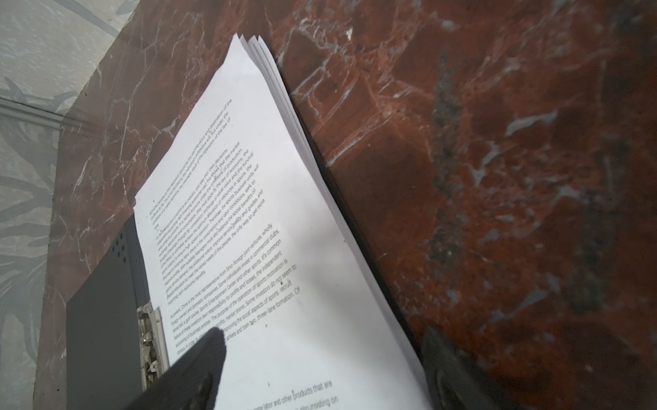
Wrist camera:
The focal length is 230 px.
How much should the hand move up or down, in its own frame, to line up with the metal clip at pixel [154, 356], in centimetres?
down: 12.1
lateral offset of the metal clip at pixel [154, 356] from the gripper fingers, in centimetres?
left: 15.0
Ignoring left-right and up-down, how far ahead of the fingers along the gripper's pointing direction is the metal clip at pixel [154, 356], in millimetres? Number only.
70
